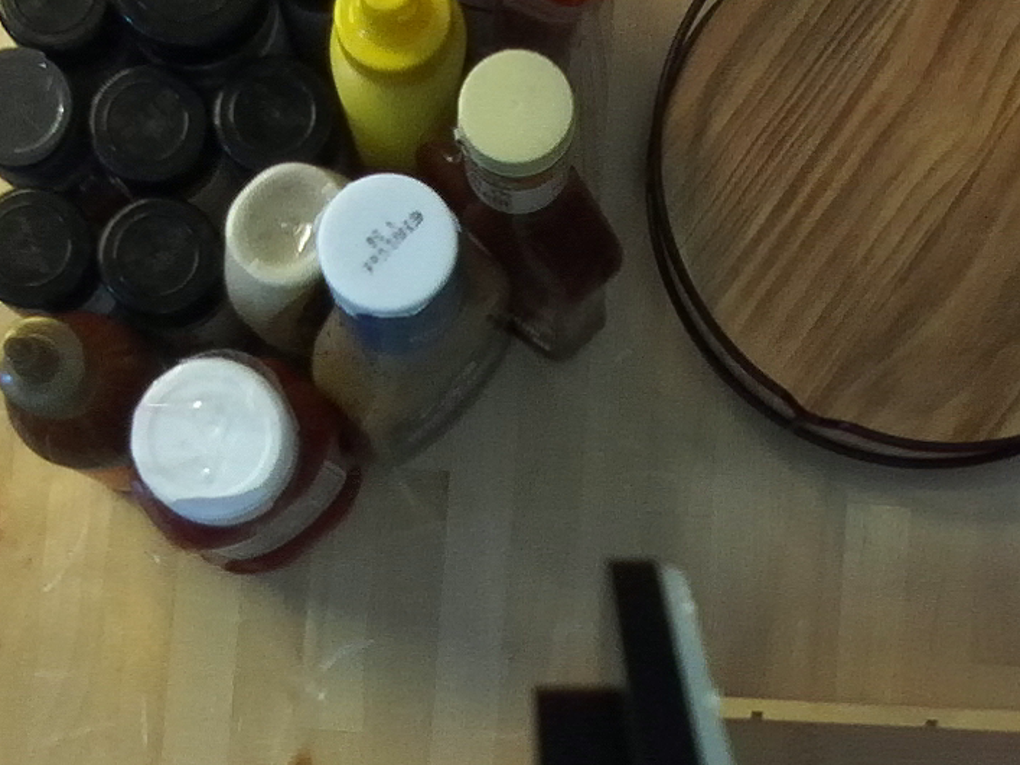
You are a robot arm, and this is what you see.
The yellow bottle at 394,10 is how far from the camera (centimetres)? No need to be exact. 50 centimetres.
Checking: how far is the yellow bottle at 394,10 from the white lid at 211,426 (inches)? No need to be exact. 6 inches.
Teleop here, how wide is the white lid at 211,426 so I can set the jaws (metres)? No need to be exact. 0.05 metres.
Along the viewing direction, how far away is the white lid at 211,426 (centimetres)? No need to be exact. 49 centimetres.
